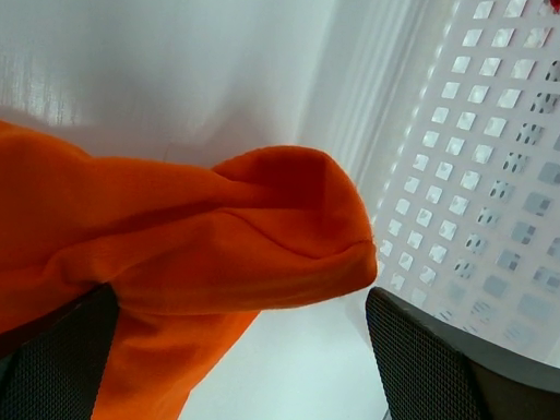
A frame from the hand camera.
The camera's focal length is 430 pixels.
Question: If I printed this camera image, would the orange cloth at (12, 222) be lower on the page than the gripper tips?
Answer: No.

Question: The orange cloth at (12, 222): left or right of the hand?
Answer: Left, no doubt.

